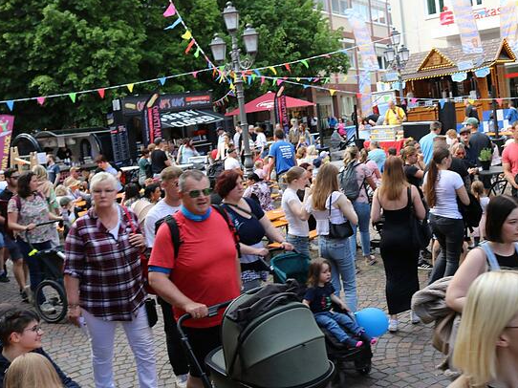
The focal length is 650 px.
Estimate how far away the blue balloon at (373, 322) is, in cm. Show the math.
Endpoints: (354, 318), (388, 318)
Real size ≈ 31.5 cm
Size in pixels = 388 - 354 = 34 px
Depth = focal length · real size / size in pixels = 650 · 31.5 / 34 = 602.2 cm
